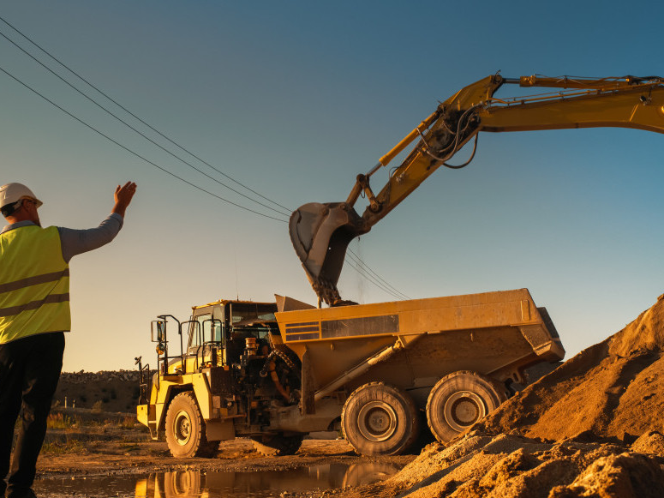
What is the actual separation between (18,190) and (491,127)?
30.5 feet

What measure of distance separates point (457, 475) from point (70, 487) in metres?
4.82

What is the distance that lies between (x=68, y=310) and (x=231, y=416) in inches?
276

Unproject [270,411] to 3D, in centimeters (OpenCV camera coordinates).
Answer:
(-106, 280, 1222)

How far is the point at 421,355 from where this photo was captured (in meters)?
10.6

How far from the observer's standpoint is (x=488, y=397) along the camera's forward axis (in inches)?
387

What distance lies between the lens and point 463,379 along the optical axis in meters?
10.1

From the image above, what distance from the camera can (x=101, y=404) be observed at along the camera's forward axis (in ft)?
103

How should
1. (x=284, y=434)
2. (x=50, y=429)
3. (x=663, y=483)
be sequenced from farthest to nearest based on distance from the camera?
(x=50, y=429) > (x=284, y=434) > (x=663, y=483)

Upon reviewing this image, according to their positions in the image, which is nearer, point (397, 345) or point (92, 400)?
point (397, 345)

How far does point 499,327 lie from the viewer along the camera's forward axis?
32.6 ft

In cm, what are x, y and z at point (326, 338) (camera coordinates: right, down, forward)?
(-8, 139, 1113)

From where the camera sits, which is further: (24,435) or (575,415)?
(575,415)

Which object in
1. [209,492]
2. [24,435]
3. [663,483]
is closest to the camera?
[663,483]

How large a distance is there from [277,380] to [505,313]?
13.9 feet

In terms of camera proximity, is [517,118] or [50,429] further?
[50,429]

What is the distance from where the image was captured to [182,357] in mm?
13232

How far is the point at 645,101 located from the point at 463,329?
544 centimetres

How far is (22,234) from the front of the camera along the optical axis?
17.3 ft

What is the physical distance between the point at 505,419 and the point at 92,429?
1424 cm

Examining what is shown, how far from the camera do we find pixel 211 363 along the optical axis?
1242 centimetres

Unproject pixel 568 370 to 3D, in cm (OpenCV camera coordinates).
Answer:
(308, 159, 931)

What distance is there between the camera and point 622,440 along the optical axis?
7177mm
